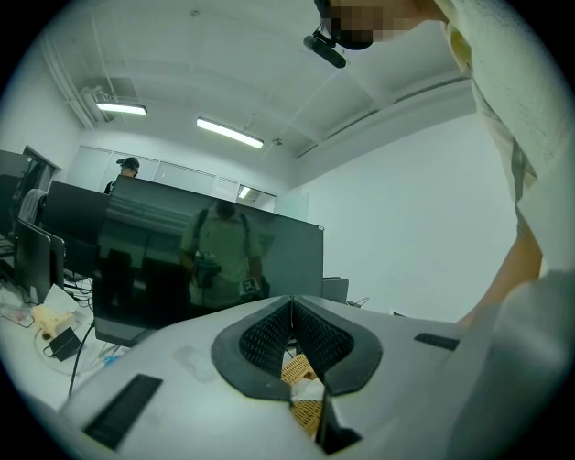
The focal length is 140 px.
Query: Report the depth value at the point at (381, 268).
Options: 2.2 m | 1.3 m
Result: 1.3 m
Query: What distance is the point at (213, 280) from the camera at?
Options: 0.2 m | 0.4 m | 0.3 m | 0.6 m
Result: 0.3 m
Query: In this picture, how far from the camera is the point at (245, 102)?
Options: 1.8 m | 3.8 m
Result: 1.8 m
Query: Less than 4 m from the camera: is that where the point at (320, 110) is?
Options: No | Yes
Result: Yes
Query: Distance of the point at (286, 229) relative to the point at (245, 102)?
Options: 1.4 m | 2.7 m
Result: 2.7 m
Query: If I'm looking through this camera, how far away is the point at (313, 171)?
Options: 1.0 m | 1.7 m | 2.9 m | 0.6 m
Result: 2.9 m
